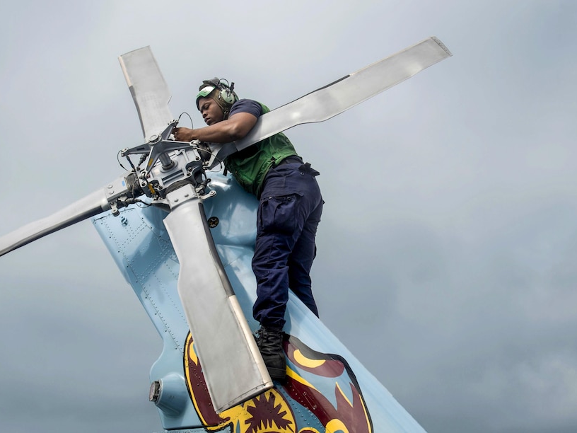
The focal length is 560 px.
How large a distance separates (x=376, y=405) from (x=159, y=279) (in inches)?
127

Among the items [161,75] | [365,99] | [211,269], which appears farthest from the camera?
[161,75]

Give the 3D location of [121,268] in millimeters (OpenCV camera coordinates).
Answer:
(-2200, 684, 7203)

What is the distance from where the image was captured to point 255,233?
20.9 feet

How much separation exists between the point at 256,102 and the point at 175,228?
196cm

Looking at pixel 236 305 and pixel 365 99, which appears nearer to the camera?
pixel 236 305

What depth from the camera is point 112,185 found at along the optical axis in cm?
663

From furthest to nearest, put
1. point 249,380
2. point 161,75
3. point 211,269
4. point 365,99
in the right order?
point 161,75, point 365,99, point 211,269, point 249,380

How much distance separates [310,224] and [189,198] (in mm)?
1601

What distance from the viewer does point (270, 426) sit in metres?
5.21

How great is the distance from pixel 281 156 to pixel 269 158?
0.13 m

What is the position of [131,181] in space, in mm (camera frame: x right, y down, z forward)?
(-1856, -415, 6494)

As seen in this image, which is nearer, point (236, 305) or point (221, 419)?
point (236, 305)

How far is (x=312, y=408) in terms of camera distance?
5.01m

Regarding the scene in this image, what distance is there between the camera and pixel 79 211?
6.64 metres

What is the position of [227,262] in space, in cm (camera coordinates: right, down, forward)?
(-69, 51, 620)

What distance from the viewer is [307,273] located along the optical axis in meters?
6.77

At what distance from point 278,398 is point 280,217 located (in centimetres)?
175

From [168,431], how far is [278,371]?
1892mm

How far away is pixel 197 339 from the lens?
4695mm

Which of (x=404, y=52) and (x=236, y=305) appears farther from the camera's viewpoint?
(x=404, y=52)

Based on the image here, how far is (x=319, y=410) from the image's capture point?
496 centimetres

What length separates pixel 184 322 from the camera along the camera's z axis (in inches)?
254
